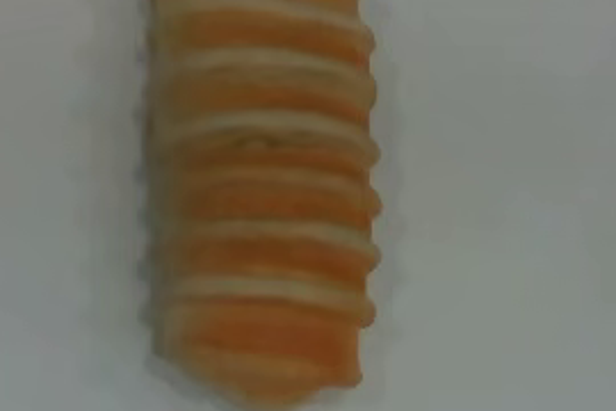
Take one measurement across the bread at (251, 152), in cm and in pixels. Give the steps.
Actual span ≈ 6.2 cm
Edge pixels: (149, 156), (375, 149)
Span in pixels = √((375 - 149)² + (156 - 149)²) = 226 px
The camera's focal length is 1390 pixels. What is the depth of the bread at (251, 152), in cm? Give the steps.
Depth = focal length × actual span / span in pixels = 1390 × 6.2 / 226 = 38.1 cm
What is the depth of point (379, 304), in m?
0.406
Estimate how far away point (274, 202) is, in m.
0.363
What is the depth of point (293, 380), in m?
0.360
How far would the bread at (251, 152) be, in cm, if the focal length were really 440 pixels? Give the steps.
Depth = focal length × actual span / span in pixels = 440 × 6.2 / 226 = 12.1 cm
